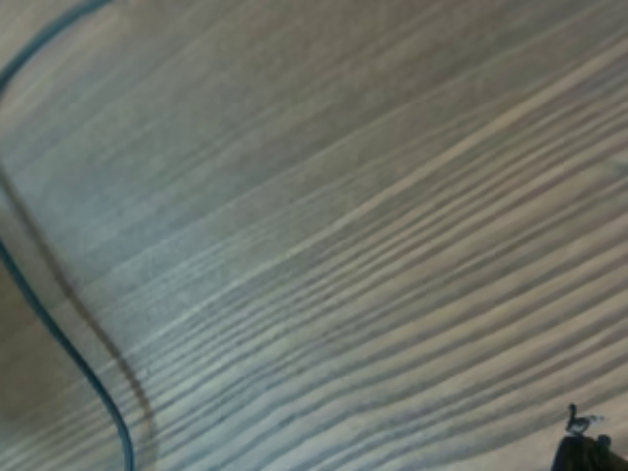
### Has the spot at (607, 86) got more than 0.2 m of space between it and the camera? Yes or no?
yes

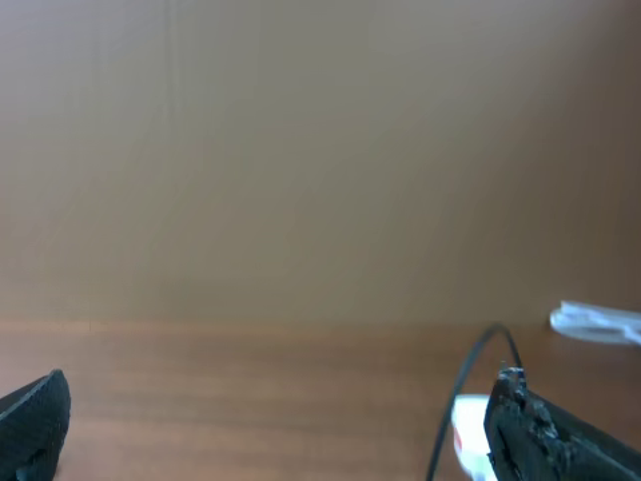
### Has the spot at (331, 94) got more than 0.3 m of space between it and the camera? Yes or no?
yes

